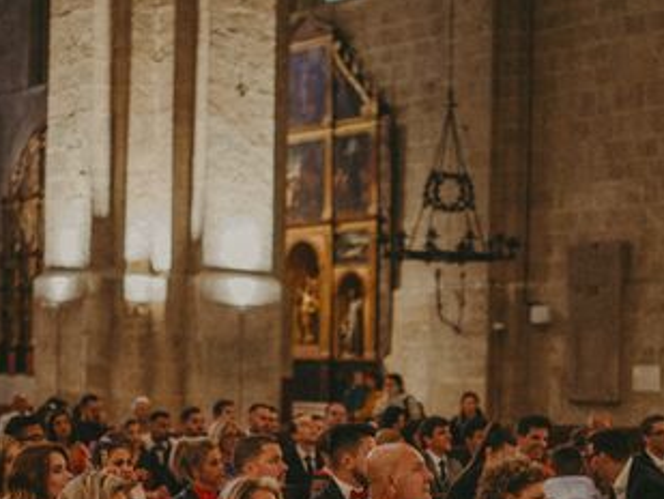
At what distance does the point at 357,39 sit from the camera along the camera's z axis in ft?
70.7

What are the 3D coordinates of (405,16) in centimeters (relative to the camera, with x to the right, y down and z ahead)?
(102, -323, 2063)

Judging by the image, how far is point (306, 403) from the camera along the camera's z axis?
2084 cm

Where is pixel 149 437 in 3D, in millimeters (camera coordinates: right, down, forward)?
(-1438, 1479, 11482)

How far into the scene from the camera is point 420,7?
20.3 meters

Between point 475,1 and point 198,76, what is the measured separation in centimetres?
550

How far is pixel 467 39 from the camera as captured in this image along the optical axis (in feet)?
64.0

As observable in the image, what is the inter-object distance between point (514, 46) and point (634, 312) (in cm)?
393

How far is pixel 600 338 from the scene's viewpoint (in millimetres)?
17885

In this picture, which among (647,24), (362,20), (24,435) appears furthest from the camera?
(362,20)

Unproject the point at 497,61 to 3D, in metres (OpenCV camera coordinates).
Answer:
(2.16, -2.44, 19.20)

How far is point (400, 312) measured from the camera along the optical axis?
780 inches

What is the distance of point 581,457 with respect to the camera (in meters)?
8.65

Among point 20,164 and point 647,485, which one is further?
point 20,164

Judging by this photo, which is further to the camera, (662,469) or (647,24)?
(647,24)

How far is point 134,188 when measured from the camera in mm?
15547

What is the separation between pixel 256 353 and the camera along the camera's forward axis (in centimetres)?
1550

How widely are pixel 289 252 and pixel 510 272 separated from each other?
3.80 m

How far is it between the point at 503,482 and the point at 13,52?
2469cm

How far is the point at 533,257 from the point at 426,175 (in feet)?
6.24

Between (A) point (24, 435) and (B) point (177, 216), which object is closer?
(A) point (24, 435)

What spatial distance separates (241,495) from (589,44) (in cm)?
1474

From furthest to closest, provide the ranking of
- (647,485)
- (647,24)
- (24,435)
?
(647,24) > (24,435) > (647,485)
